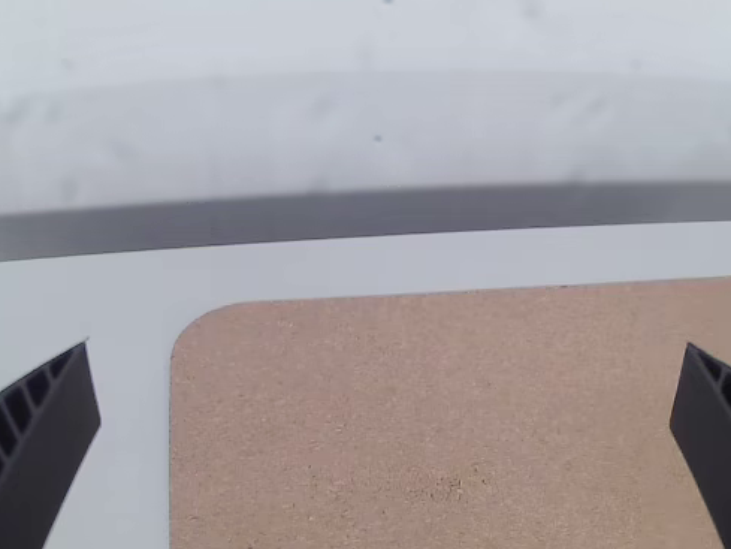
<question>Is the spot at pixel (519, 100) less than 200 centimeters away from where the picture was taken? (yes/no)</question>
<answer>yes</answer>
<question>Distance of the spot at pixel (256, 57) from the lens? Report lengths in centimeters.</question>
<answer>68.6 centimeters</answer>
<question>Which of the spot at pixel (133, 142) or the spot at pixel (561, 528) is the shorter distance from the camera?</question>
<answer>the spot at pixel (561, 528)</answer>
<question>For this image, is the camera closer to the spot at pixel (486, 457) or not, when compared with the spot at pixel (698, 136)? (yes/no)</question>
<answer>yes</answer>
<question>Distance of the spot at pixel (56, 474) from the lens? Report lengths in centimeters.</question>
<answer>11.4 centimeters</answer>
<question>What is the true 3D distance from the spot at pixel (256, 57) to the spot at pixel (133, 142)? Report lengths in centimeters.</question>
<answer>14.6 centimeters</answer>
